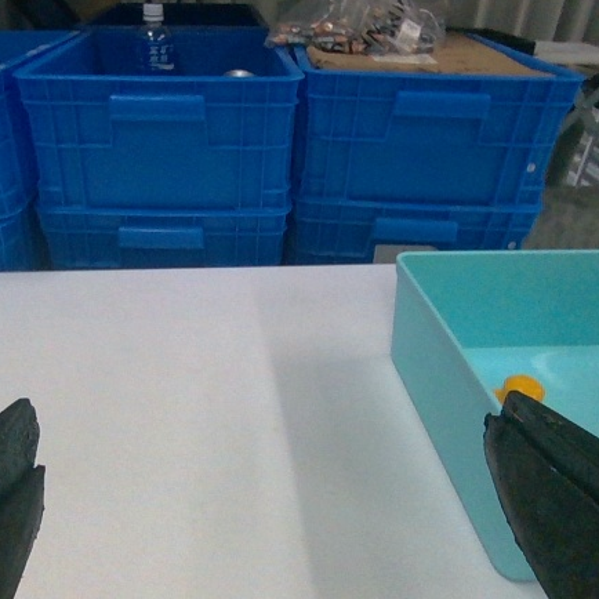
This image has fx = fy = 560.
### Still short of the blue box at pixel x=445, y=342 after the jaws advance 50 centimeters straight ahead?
No.

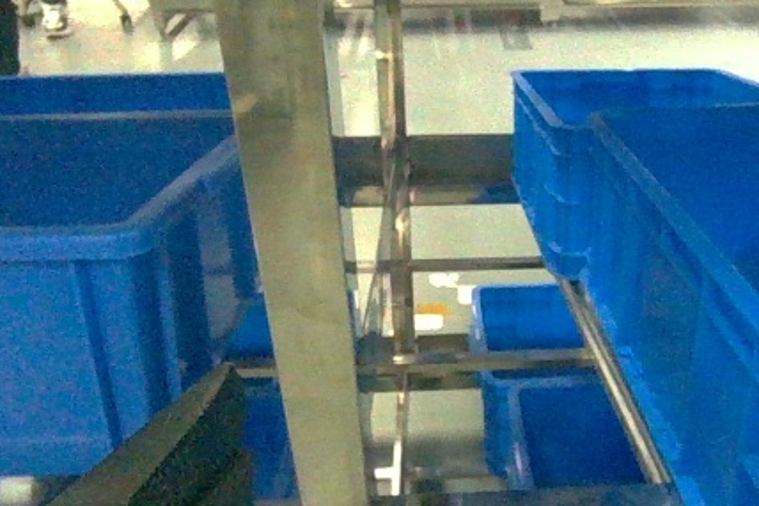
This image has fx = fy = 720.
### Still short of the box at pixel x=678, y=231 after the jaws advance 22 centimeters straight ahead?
Yes.

